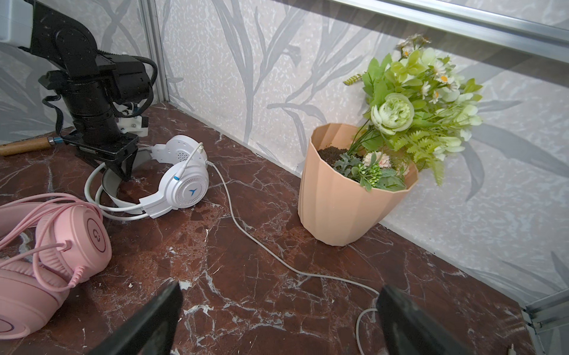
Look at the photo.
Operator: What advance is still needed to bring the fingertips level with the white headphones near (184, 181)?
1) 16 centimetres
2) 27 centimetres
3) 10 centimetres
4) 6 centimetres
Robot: 2
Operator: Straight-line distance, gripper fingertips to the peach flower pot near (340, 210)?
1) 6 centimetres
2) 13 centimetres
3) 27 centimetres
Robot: 3
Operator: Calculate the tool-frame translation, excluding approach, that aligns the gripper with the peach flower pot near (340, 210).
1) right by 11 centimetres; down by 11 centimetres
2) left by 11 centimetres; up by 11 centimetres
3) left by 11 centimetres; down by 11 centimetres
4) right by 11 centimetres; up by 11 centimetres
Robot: 1
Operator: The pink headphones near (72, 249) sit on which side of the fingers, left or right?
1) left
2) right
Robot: 1
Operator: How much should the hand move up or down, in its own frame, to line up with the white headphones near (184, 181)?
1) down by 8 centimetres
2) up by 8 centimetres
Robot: 1
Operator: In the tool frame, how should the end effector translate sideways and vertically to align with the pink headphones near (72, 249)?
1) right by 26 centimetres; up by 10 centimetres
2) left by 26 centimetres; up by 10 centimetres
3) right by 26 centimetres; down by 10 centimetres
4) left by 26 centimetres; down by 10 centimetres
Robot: 4
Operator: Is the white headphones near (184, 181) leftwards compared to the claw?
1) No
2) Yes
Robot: 2
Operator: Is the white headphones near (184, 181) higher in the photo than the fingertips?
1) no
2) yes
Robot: 2
